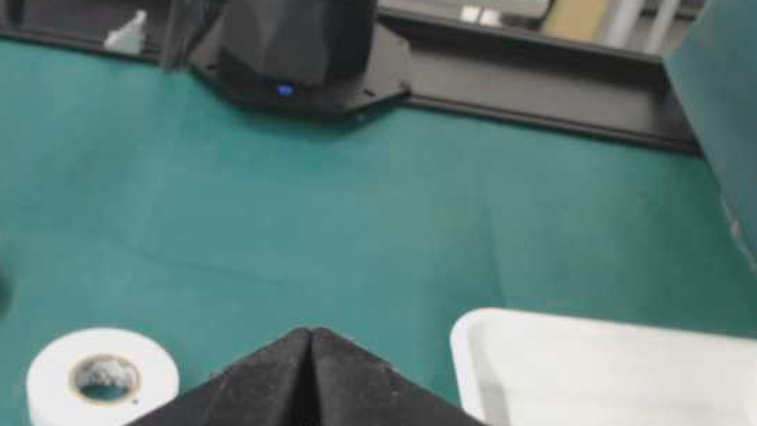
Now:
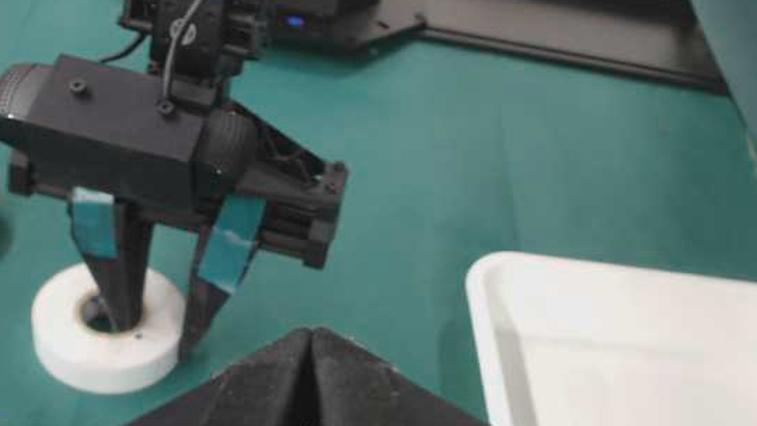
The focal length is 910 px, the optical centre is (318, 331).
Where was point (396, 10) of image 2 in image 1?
[381, 78]
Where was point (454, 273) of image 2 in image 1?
[439, 330]
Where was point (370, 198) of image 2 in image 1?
[358, 258]
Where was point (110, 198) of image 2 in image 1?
moved
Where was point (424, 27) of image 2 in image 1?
[408, 94]
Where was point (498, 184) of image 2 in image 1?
[481, 244]
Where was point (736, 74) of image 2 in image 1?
[709, 138]
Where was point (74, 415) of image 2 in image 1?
out of view
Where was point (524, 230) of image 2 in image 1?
[507, 288]
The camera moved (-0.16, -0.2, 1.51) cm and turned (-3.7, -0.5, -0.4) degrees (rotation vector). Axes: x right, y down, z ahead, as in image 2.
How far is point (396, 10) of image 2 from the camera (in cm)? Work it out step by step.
In image 1: (381, 78)
Lens distortion: small
With the camera's turn undone = (381, 78) rotated by (3.7, 0.5, 0.4) degrees = (392, 14)
Parallax in x = 392 - 396 = -4 px, too small to triangulate
Estimated depth ≈ 72.5 cm
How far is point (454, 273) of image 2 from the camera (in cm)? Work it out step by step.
In image 1: (439, 330)
Lens distortion: small
With the camera's turn undone = (439, 330) rotated by (3.7, 0.5, 0.4) degrees = (448, 272)
Parallax in x = 448 - 454 = -6 px, too small to triangulate
Estimated depth ≈ 54.1 cm
